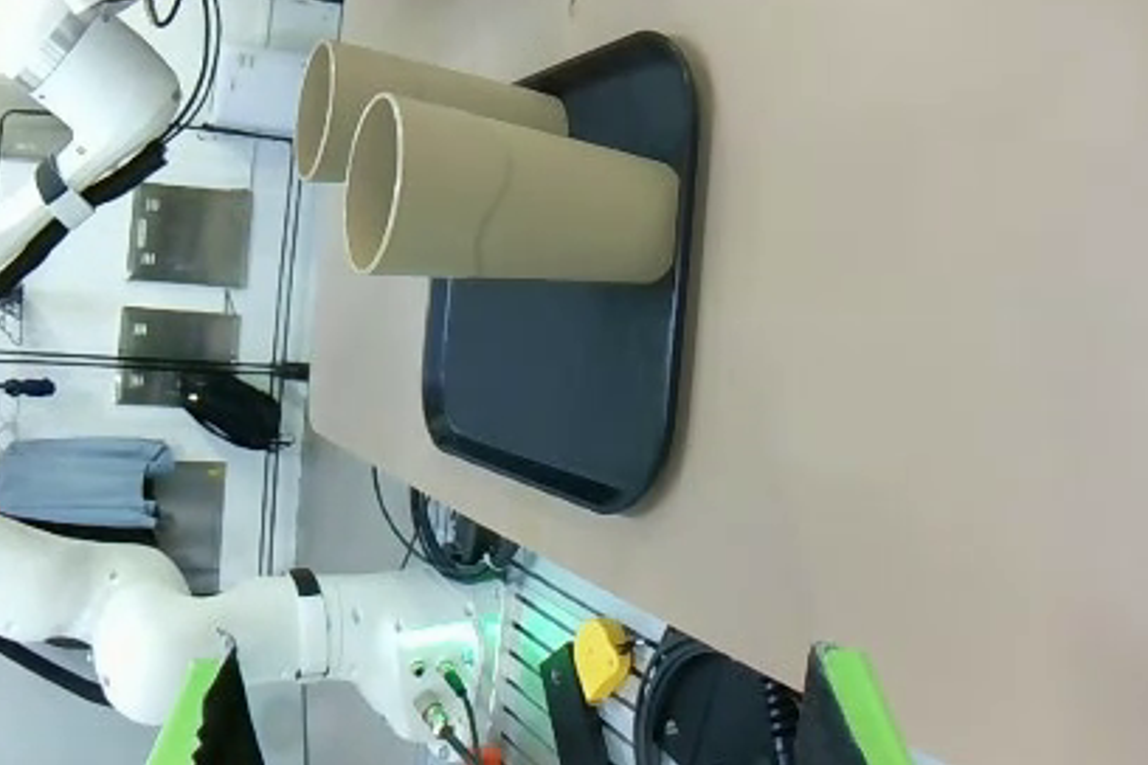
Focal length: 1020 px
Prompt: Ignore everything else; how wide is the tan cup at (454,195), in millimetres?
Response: 71 millimetres

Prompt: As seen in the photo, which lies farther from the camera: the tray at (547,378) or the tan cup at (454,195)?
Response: The tray

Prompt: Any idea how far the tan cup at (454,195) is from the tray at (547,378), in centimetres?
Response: 21.5 centimetres

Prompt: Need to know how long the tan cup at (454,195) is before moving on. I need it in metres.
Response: 0.166 metres

